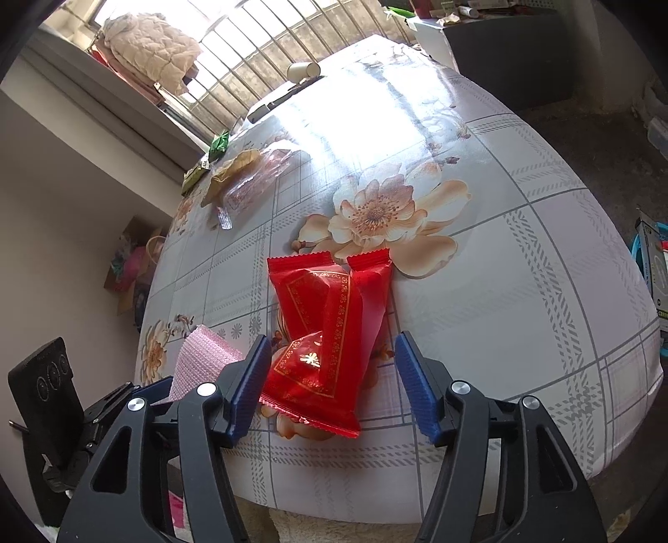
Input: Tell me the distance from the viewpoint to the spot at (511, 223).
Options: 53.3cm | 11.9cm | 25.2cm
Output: 11.9cm
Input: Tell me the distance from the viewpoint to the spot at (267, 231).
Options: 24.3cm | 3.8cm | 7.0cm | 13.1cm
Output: 24.3cm
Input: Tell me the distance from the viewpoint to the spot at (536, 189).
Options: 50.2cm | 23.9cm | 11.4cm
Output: 11.4cm
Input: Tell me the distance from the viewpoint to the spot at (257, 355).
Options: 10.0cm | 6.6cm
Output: 10.0cm
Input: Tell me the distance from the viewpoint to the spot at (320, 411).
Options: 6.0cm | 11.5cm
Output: 11.5cm
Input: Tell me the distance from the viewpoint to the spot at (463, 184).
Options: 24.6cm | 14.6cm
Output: 14.6cm
